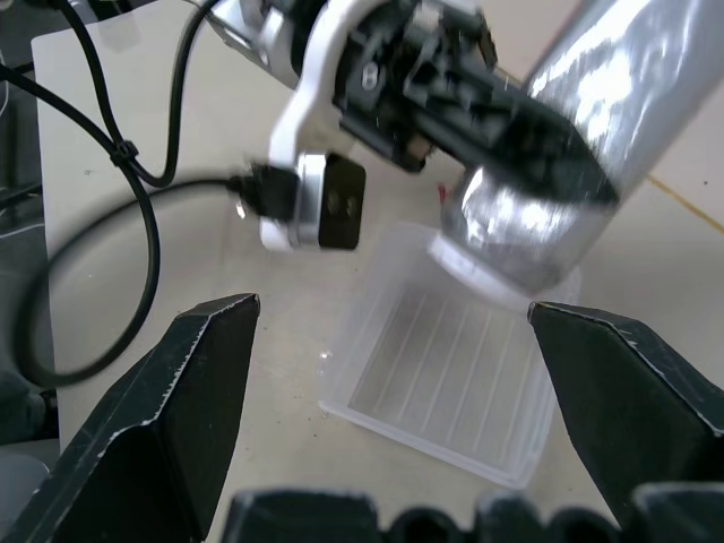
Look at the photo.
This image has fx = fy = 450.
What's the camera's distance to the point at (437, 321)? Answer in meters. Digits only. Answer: 0.265
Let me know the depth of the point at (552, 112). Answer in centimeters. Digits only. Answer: 12.9
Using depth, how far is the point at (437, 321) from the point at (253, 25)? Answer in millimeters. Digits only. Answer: 179
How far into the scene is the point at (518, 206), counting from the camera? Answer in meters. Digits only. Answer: 0.139
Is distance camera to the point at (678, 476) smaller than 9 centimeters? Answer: yes
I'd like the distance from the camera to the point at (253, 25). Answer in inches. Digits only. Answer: 7.4
